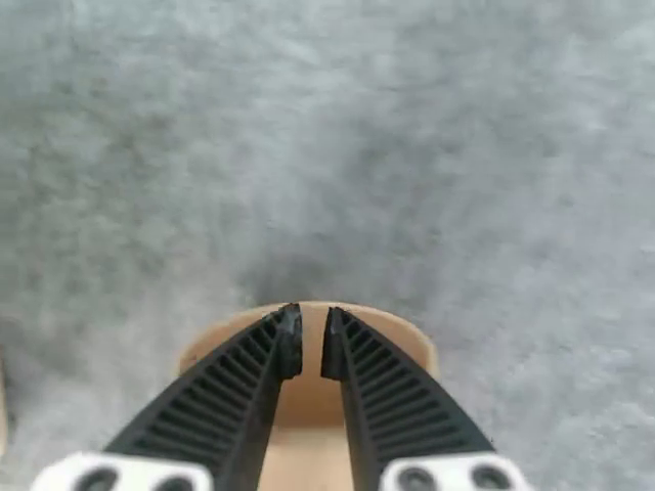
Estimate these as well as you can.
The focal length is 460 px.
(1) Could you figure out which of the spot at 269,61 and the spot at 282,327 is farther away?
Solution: spot at 269,61
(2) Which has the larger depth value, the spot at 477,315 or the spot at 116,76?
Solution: spot at 477,315
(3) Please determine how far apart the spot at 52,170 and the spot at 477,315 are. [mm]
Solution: 157
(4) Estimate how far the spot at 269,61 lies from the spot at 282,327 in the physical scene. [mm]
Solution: 88
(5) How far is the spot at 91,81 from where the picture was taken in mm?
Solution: 149
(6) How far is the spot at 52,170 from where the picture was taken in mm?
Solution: 152
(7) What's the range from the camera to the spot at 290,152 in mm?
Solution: 158
